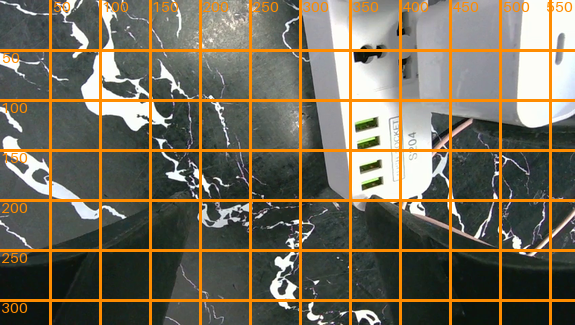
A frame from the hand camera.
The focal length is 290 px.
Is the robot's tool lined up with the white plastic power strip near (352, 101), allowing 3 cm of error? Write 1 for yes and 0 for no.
0

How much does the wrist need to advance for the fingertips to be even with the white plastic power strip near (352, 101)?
2.6 cm.

